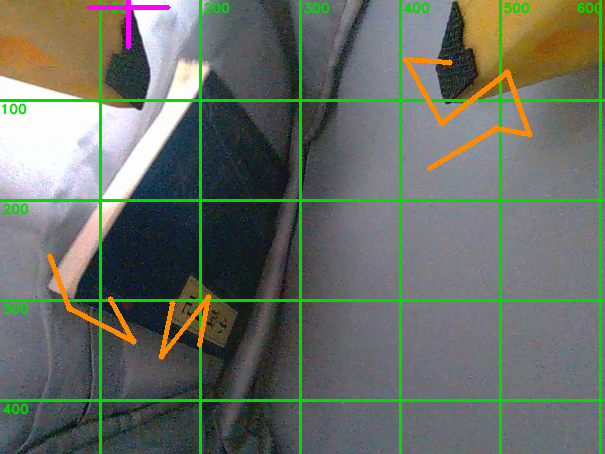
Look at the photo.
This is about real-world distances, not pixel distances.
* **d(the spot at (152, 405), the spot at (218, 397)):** 7.2 cm
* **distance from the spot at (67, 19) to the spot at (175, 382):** 23.8 cm
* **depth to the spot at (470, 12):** 7.8 cm
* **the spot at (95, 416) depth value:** 19.8 cm
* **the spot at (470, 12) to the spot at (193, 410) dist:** 28.1 cm
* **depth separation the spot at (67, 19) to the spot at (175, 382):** 18.6 cm
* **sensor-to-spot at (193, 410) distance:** 26.4 cm
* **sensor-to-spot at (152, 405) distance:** 23.3 cm
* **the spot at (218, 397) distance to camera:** 29.5 cm
